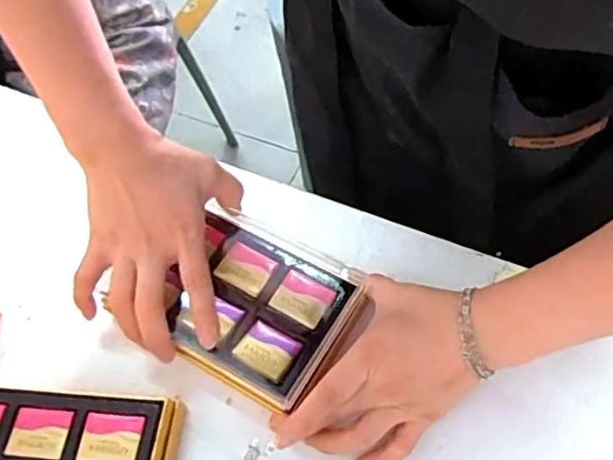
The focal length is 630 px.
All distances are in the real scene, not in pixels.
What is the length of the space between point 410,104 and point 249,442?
26.4cm

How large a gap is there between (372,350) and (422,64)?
182 mm

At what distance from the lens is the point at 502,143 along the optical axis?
0.40 m

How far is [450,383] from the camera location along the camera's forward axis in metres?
0.40

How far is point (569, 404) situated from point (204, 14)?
5.410 feet

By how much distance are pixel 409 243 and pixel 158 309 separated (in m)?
0.20

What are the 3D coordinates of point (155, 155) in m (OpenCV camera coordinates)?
(-0.101, -0.050, 0.431)

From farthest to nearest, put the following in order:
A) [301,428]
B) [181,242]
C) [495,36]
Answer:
[181,242], [301,428], [495,36]

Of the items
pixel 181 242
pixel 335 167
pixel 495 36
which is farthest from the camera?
pixel 335 167

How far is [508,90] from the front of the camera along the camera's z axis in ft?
1.15

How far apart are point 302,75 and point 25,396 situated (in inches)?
13.43

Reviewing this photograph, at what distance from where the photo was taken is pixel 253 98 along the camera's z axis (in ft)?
5.24

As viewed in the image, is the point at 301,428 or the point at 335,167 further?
the point at 335,167

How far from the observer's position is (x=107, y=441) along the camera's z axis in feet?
1.37

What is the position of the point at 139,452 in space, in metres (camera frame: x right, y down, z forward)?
(-0.107, 0.144, 0.411)

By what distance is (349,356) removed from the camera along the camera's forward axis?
1.299 feet

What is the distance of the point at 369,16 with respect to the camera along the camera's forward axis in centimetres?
38.7

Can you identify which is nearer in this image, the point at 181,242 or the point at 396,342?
the point at 396,342

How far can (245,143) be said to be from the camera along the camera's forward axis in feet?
5.10

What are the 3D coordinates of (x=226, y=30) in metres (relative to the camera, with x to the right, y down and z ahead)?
(-0.215, -0.543, 1.747)

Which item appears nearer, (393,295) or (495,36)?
(495,36)

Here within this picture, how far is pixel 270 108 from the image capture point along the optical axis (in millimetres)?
1584

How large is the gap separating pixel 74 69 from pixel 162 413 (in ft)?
0.74
